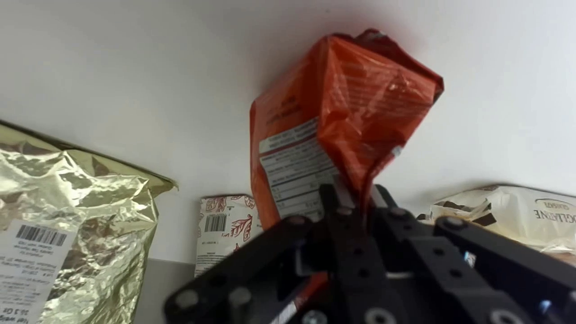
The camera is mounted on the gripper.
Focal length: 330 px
In three-dimensional space, how far apart are pixel column 385, row 88 and the pale bag near column 531, row 216?
=> It's about 291 mm.
Camera-to-small printed packet near column 222, row 225 range?
=> Maybe 453 mm.
Report the point-to-point distance between the small printed packet near column 222, row 225 and pixel column 47, row 145.
=> Best guess: 221 mm.
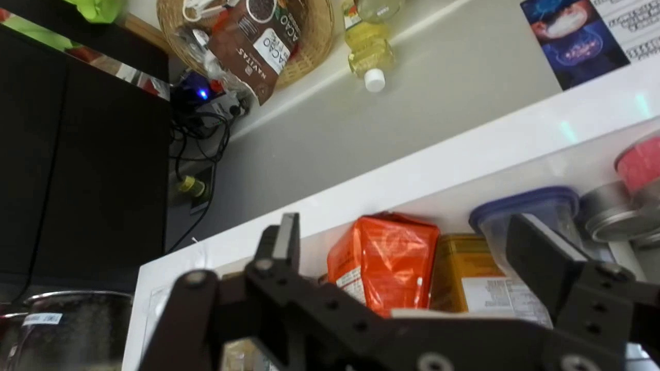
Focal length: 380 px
In three-dimensional space, how far apart are the amber box near column 459, row 257 and the blue-lidded tub near column 526, row 198?
=> It's about 80 mm.
Camera-to-pixel column 95, row 282 range?
=> Maybe 496 mm.
Report the point-to-point distance between pixel column 95, row 282 and pixel column 514, row 306.
=> Best guess: 496 mm.
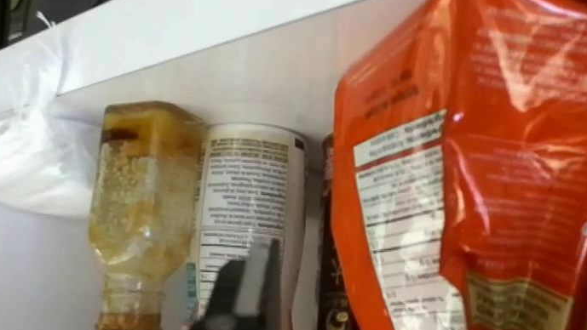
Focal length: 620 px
In three-dimensional space, how far apart are the packet near column 517, row 107 and pixel column 241, row 198?
=> It's about 180 mm.
Camera-to-white bag near column 36, row 163 range?
=> Maybe 329 mm.
Report the point-to-point distance between pixel column 58, row 29 and the white-labelled canister near column 253, row 201.
=> Best guess: 132 mm.
